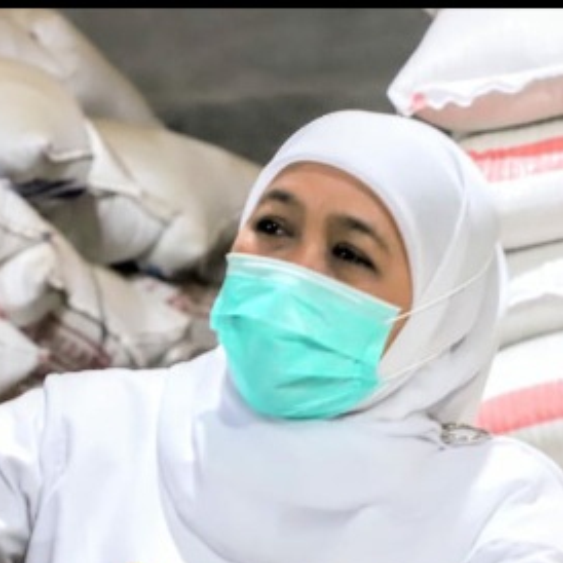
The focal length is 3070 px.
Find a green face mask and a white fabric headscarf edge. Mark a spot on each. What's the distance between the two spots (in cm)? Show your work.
Green face mask: pixel (298, 338), depth ≈ 236.4 cm
White fabric headscarf edge: pixel (385, 440), depth ≈ 242.5 cm
Difference across the image ≈ 10.6 cm
Depth difference = 242.5 − 236.4 = 6.1 cm
Total distance = √(difference across the image² + depth difference²) = √(10.6² + 6.1²) = 12.2 cm
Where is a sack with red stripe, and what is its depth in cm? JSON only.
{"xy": [549, 64], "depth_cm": 316.1}
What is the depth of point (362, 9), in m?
4.307
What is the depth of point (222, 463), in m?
2.405
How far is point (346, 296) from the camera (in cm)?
238.4
